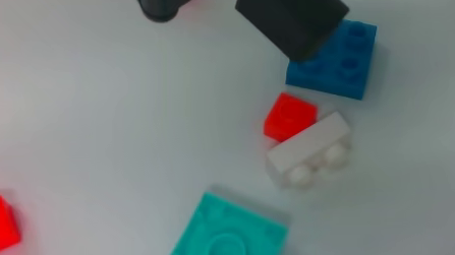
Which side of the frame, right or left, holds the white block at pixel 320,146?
right

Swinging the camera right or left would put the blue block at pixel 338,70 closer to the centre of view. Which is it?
right

